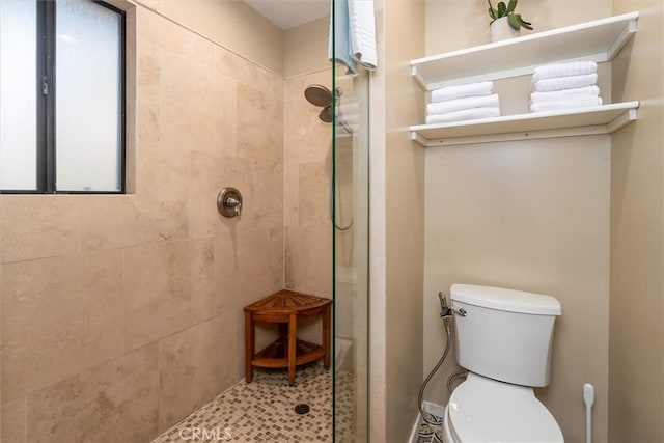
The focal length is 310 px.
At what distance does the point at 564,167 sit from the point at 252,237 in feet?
5.50

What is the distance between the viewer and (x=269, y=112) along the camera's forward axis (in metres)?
2.09

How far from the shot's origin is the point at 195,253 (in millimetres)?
1628

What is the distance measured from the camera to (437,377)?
167 cm

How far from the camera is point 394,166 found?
1225 mm

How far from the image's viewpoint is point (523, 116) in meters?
1.22

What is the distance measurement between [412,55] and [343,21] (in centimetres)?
54

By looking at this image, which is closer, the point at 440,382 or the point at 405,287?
the point at 405,287

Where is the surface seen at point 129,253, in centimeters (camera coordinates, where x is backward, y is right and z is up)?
(-134, -87, -14)

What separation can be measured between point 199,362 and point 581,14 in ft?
7.95

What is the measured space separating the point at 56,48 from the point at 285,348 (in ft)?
6.21

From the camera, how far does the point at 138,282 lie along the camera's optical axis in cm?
138

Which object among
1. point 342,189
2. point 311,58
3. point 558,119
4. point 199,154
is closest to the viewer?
point 342,189

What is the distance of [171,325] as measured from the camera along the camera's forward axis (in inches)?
59.9

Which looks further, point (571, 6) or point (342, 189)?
point (571, 6)

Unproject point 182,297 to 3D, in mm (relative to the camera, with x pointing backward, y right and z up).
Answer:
(-1566, -746, -377)

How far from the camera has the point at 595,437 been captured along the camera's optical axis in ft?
4.46

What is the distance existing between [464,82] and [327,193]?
1015mm

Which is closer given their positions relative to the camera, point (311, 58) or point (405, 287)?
point (405, 287)

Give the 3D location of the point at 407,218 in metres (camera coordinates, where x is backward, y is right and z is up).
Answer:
(-1.40, 0.33, 0.01)

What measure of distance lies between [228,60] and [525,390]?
7.04 feet

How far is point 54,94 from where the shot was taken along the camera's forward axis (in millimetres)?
1188

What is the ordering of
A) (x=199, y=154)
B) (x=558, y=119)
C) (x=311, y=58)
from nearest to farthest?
(x=558, y=119) → (x=199, y=154) → (x=311, y=58)
